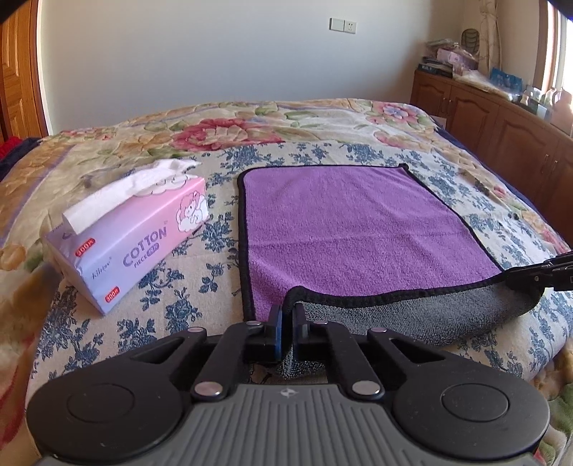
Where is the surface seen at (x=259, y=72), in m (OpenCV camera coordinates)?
(-0.168, -1.016, 1.301)

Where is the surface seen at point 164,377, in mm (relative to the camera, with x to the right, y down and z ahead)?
(-34, 35, 61)

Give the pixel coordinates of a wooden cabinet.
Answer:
[501, 118]

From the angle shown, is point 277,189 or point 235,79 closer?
point 277,189

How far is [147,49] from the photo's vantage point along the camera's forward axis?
102.1cm

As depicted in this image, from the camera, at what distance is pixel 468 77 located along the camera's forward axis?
1.01 meters

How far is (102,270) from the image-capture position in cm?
16.4

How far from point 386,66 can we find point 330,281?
1793 mm

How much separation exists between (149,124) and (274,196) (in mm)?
600

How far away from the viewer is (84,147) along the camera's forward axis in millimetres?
511

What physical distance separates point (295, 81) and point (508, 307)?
63.28 inches

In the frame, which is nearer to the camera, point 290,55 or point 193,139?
point 193,139

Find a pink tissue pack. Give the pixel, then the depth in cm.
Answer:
[132, 233], 18.6 cm

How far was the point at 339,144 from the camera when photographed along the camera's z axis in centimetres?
48.1

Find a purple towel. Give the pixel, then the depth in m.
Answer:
[351,228], 0.277 m

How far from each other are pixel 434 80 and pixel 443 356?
6.081 feet

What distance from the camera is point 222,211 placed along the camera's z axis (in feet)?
0.98

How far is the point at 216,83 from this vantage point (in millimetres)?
1285

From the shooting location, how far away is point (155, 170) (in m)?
0.20

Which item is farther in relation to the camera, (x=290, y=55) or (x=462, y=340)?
(x=290, y=55)
